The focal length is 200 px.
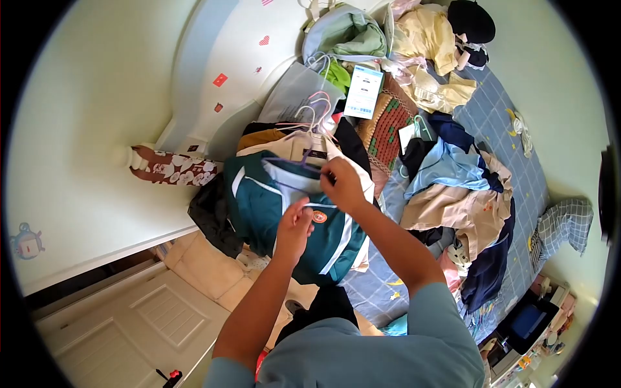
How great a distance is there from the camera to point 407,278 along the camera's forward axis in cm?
34.9

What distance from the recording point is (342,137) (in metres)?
0.586

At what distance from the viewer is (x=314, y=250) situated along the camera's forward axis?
708 mm

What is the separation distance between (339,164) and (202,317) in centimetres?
161.5

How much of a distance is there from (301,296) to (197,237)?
993mm

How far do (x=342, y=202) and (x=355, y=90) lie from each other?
1.250 feet

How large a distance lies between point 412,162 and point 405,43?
0.551 meters

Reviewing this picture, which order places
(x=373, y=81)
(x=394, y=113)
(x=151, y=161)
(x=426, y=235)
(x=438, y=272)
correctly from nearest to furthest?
(x=438, y=272) < (x=151, y=161) < (x=373, y=81) < (x=394, y=113) < (x=426, y=235)

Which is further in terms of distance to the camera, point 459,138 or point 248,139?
point 459,138

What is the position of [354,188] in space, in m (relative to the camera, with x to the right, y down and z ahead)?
(0.096, -0.015, 0.432)

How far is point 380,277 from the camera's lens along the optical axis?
2.647 ft

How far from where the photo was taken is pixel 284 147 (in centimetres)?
55.8

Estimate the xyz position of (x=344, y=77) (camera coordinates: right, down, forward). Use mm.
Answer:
(104, -364, 531)

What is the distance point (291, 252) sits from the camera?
38.3 cm

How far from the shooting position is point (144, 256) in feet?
4.810

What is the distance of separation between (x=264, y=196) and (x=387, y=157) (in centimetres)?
45.0

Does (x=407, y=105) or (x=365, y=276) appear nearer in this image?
(x=407, y=105)

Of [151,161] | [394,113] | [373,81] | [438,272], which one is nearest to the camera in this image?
[438,272]

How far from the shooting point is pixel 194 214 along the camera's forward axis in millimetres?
841

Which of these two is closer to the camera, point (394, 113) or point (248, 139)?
point (248, 139)

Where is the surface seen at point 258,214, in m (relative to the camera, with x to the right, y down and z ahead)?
(-0.170, 0.061, 0.633)

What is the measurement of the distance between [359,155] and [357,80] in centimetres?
24.9

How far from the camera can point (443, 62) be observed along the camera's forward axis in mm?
614
